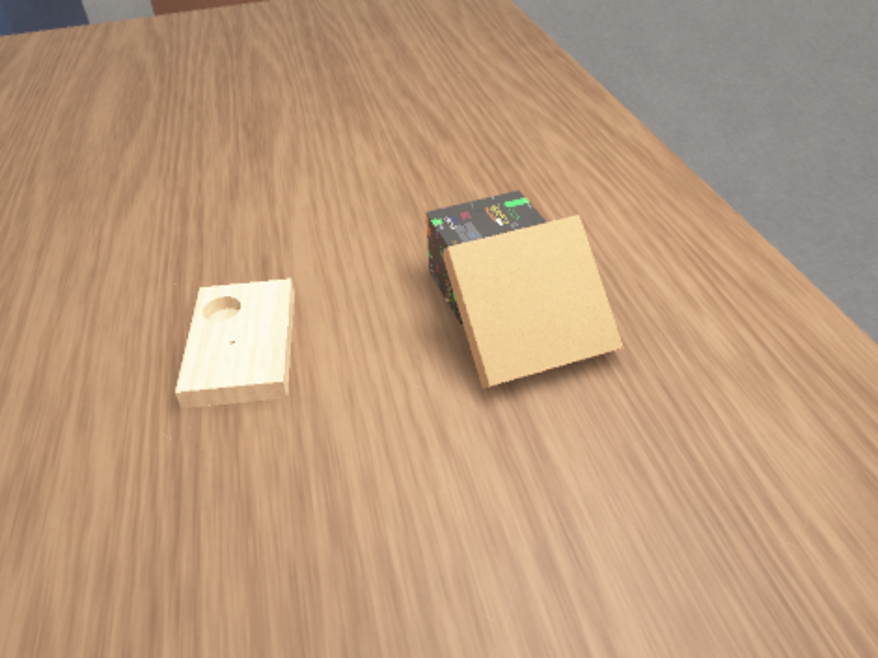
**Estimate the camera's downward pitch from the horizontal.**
42 deg.

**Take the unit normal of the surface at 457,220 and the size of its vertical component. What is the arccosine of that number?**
0 deg.

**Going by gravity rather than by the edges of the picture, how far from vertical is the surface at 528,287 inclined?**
49 deg.

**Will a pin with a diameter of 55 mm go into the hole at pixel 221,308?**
No.

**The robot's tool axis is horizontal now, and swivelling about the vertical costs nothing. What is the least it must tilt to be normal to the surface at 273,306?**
90 deg.

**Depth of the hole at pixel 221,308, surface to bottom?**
12 mm.

